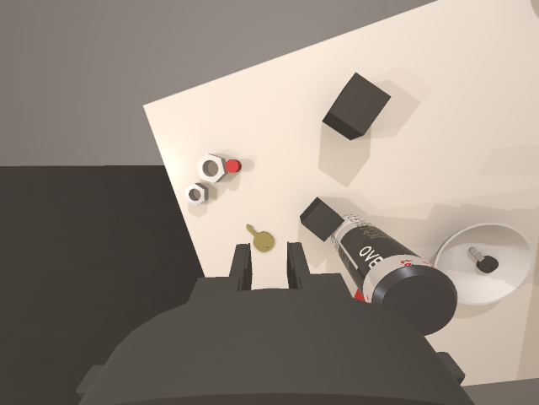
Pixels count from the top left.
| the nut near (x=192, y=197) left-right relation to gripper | left |
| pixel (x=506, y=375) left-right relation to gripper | right |
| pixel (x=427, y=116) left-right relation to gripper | right |
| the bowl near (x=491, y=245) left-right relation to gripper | right |
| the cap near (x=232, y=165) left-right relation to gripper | left |
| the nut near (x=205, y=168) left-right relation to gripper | left |
